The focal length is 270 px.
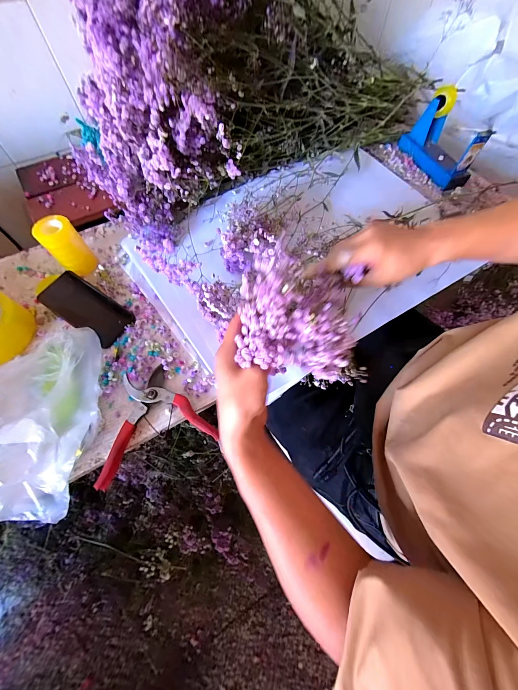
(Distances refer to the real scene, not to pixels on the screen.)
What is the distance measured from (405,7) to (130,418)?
149.8 cm

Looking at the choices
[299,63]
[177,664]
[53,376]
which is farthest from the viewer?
[177,664]

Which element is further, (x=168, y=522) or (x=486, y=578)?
(x=168, y=522)

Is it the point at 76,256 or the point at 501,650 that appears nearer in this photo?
the point at 501,650

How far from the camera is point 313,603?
240 millimetres

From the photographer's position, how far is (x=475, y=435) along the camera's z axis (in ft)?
0.705

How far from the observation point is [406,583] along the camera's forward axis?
19.9 cm

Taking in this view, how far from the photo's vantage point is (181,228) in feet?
1.854

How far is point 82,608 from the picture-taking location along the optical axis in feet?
2.004

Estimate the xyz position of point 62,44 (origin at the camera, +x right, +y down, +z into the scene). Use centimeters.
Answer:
(-43.2, -66.3, 58.6)

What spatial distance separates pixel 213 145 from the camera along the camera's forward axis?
1.786ft

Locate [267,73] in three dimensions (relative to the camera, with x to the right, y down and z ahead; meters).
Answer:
(0.018, -0.560, 0.549)

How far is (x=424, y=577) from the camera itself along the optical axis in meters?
0.203

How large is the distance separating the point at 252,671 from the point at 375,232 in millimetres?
1110

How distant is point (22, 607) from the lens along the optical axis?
60.3 centimetres

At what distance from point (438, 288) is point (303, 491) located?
439mm

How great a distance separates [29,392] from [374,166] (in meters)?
0.846

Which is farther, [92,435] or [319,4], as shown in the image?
[319,4]

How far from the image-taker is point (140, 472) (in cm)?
77.6

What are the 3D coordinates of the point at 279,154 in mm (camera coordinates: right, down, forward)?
(49, -456, 636)

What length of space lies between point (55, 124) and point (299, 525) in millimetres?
1014

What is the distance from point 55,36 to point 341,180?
0.694m

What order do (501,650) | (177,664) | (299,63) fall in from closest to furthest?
(501,650), (299,63), (177,664)
